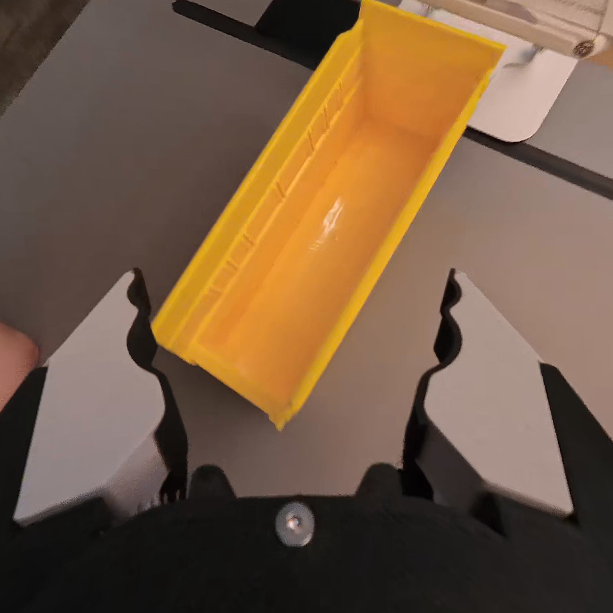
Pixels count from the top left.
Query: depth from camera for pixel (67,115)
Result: 46.6 cm
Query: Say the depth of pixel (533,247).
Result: 36.9 cm
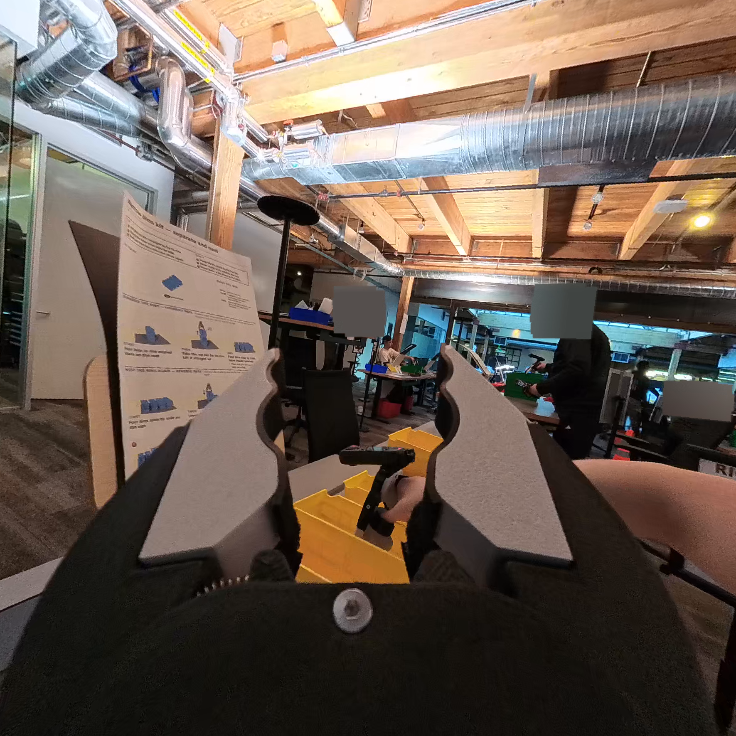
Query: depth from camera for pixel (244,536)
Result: 6.5 cm
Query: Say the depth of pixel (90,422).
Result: 40.6 cm
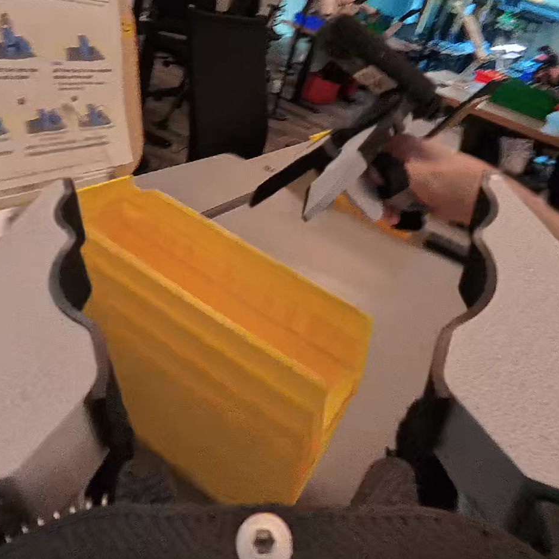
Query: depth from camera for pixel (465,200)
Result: 39.8 cm
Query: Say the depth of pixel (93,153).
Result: 54.3 cm
